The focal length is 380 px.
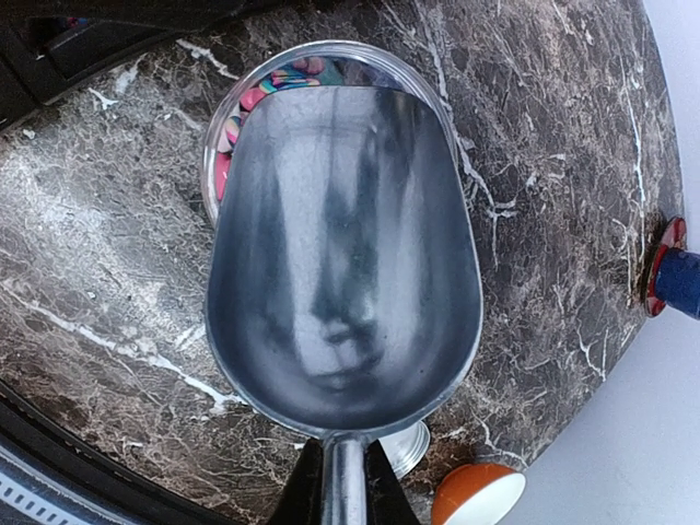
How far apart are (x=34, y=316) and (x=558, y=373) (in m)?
0.493

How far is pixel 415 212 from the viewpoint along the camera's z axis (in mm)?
82

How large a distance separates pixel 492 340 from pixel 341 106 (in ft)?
0.904

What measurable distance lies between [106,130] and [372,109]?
147 mm

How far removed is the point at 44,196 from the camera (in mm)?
154

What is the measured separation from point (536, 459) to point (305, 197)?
548 millimetres

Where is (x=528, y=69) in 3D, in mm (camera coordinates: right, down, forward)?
(146, -150, 238)

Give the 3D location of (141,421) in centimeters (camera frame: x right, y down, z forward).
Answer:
(-13.2, 10.6, 21.1)

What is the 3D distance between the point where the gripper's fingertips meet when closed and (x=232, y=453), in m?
0.192

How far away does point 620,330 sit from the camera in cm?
41.9

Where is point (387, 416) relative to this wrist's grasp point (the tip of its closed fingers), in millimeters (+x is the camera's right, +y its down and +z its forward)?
(9, -23, -26)

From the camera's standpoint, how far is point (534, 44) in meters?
0.233

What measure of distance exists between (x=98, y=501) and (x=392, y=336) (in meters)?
0.305

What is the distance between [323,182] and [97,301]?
170mm

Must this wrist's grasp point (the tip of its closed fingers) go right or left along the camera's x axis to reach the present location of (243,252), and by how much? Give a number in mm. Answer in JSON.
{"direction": "left", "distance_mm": 20}

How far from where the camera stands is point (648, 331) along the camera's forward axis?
1.536 feet

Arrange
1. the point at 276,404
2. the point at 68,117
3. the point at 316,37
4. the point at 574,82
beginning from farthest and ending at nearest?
1. the point at 574,82
2. the point at 316,37
3. the point at 68,117
4. the point at 276,404

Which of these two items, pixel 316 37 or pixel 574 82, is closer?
pixel 316 37

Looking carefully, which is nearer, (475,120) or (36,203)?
(36,203)

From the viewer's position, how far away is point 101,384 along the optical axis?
0.638 ft

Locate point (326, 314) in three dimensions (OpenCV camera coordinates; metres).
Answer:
(-0.003, 0.010, 0.073)

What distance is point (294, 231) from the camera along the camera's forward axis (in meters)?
0.079

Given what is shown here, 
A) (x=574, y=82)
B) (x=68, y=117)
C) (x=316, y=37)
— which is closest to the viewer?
(x=68, y=117)

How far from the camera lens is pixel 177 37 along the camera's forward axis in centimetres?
14.4

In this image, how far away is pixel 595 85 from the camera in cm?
27.0

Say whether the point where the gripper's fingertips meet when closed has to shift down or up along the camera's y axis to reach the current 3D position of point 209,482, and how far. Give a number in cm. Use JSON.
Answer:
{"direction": "down", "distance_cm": 11.9}
